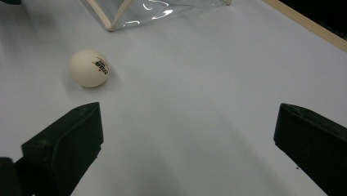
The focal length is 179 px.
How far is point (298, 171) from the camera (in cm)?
17.0
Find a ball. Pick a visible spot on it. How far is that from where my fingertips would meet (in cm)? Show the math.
Where the fingertips would meet: pixel (186, 108), depth ~ 11.2 cm
Ball: pixel (88, 69), depth ~ 17.2 cm
Forward = object depth - fingertip depth = 17.2 - 11.2 = 6.0 cm
Right of the fingertips ~ -9.1 cm
Down from the fingertips ~ -3.4 cm
Total distance = sqrt(forward**2 + right**2 + down**2) = sqrt(6.0**2 + (-9.1)**2 + (-3.4)**2) = 11.4 cm
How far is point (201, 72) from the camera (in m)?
0.23
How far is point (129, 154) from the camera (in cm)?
16.0
